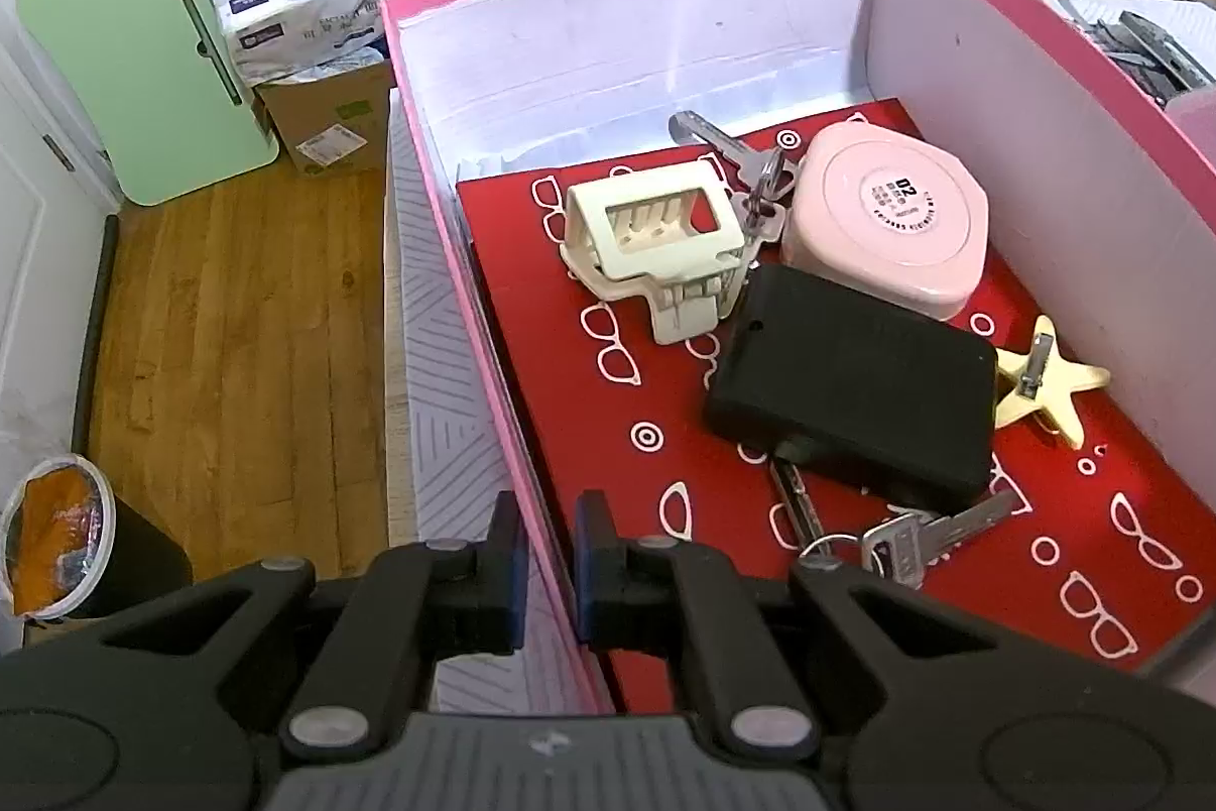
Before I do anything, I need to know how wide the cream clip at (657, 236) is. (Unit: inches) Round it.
About 2 inches.
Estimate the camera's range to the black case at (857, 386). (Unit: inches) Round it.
Roughly 9 inches from the viewpoint.
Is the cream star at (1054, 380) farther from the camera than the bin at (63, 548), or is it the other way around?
Farther: the bin
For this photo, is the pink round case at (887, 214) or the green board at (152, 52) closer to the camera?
It looks like the pink round case is nearer.
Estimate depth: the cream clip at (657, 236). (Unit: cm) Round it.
Around 25 centimeters.
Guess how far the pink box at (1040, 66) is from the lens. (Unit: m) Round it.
Depth: 0.21 meters.
